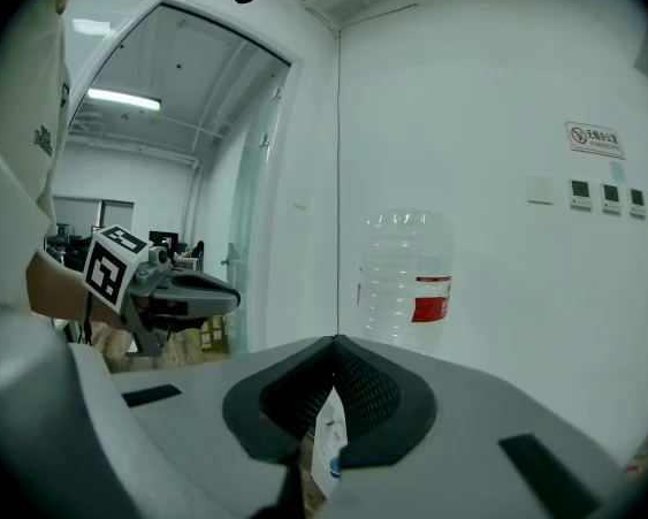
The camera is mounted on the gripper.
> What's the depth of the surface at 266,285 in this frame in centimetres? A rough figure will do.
83 centimeters
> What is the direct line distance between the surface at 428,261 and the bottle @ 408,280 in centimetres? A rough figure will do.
6 centimeters
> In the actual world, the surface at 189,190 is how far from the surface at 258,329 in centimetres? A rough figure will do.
404 centimeters
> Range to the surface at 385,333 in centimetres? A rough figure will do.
38 centimeters
